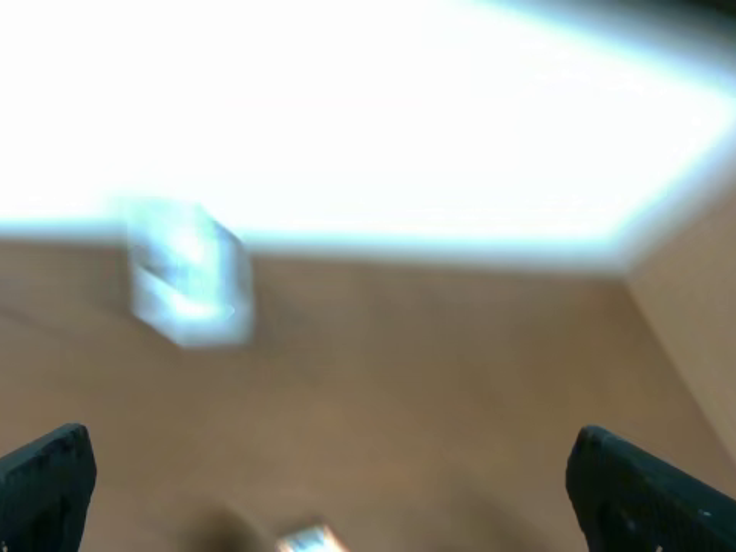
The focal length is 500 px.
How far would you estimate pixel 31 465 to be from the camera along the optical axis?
75 millimetres

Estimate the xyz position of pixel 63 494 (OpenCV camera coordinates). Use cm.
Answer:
(-5.5, 4.0, 8.5)

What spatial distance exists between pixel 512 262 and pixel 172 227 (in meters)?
0.576

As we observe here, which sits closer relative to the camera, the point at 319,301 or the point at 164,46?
the point at 164,46

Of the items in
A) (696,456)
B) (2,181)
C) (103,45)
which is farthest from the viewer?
(696,456)

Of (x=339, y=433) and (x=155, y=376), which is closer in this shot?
(x=155, y=376)

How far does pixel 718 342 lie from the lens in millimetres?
815

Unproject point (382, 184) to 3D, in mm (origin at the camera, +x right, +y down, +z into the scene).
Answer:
(17, -117, 644)

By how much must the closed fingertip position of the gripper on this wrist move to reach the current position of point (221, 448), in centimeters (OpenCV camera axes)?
(-14.3, 14.5, 40.8)

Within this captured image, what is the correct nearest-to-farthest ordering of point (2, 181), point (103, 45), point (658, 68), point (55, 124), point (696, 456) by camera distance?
point (103, 45) → point (55, 124) → point (2, 181) → point (658, 68) → point (696, 456)

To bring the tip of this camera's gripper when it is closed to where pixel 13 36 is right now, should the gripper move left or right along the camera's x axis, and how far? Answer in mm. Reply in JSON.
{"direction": "left", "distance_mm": 274}

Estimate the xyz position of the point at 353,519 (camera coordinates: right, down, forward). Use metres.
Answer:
(-0.016, 0.255, 0.521)

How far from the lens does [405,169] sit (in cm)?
63.2

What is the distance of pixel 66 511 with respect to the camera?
86 mm

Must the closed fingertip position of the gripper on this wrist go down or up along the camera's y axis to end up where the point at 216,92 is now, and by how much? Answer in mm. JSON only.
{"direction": "up", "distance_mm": 209}

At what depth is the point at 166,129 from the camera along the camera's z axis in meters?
0.482

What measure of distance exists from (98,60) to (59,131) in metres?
0.089

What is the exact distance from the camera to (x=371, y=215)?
0.690 m

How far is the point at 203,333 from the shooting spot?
56.4cm

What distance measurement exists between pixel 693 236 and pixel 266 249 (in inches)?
26.86

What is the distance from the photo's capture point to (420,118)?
1.873 ft

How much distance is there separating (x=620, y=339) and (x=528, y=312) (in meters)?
0.186

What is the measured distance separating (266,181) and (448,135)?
0.738 ft

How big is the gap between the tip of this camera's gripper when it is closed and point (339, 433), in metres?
0.496

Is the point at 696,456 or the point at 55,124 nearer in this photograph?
the point at 55,124

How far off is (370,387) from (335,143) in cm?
29.5

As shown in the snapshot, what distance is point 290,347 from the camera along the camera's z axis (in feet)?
1.979
